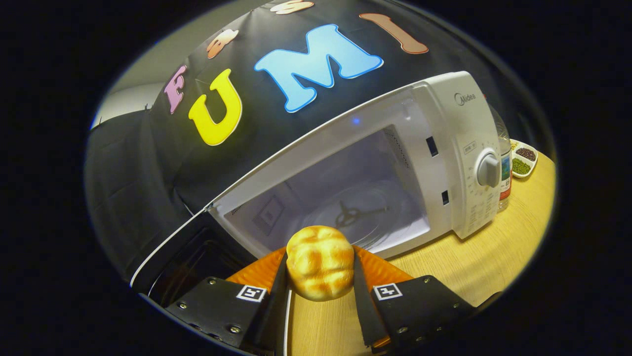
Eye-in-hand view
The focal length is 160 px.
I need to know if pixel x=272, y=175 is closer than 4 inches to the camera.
No
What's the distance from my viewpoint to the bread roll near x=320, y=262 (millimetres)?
Approx. 101 millimetres
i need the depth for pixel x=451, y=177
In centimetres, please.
Approx. 13.4 centimetres
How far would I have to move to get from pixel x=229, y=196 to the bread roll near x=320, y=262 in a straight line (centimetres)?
Approx. 14.6 centimetres
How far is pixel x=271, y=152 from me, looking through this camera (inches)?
Approx. 20.4 inches
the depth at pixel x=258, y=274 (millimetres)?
Approx. 86 millimetres
